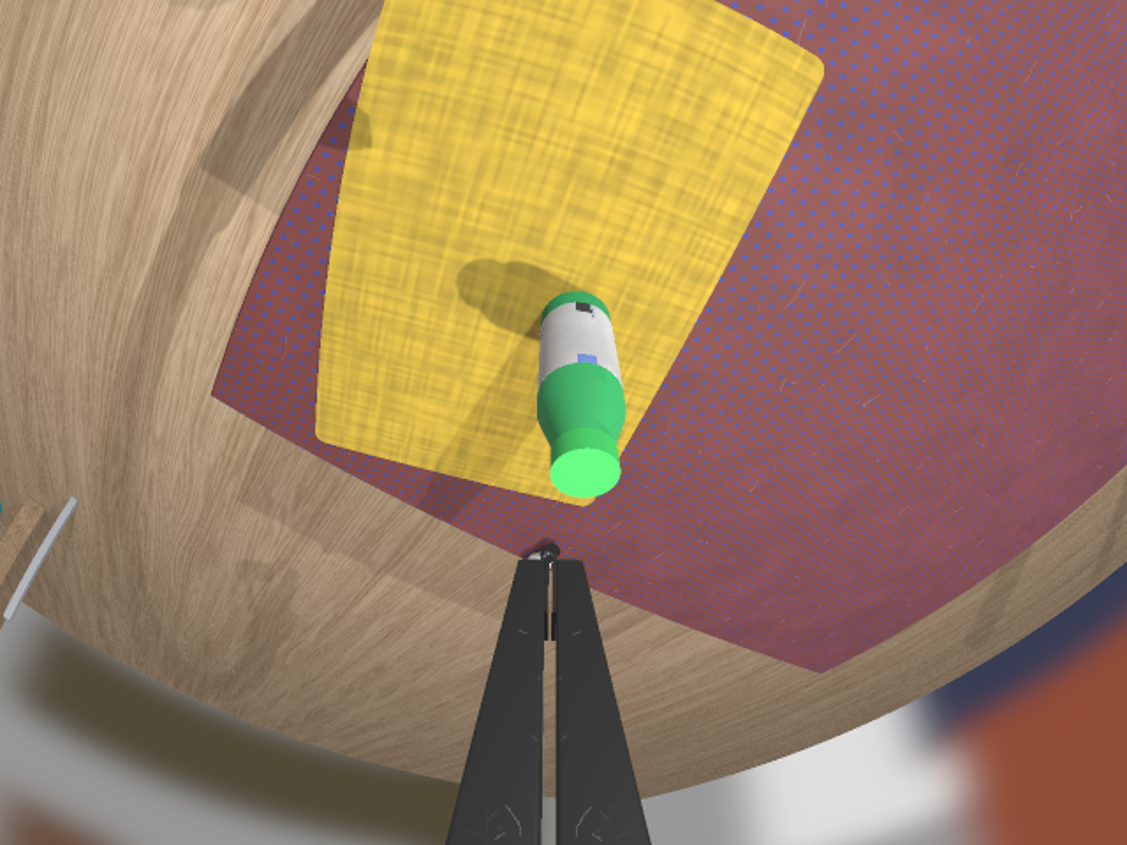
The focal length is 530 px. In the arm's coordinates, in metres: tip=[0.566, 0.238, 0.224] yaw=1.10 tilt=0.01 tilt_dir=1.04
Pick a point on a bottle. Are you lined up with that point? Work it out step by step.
Bottle: pixel (580, 395)
Where the gripper would land: (553, 236)
Gap right in the picture: about 0.013 m
Gap up in the picture: about -0.038 m
Picture right, in the arm's axes = (cos(yaw), sin(yaw)) = (cos(1.10), sin(1.10)) = (0.454, 0.891)
Picture up, in the arm's axes = (-sin(yaw), cos(yaw)) = (-0.891, 0.454)
Move = gap right * picture right + gap up * picture up = 0.013 * (0.454, 0.891) + (-0.038) * (-0.891, 0.454) = (0.040, -0.006) m
Target = tip + move = (0.566, 0.238) + (0.040, -0.006) = (0.606, 0.232) m
Distance to move = sqrt(0.040^2 + (-0.006)^2) = 0.040 m
Lined up (within 0.02 m)? 0.040 >= 0.02, so no
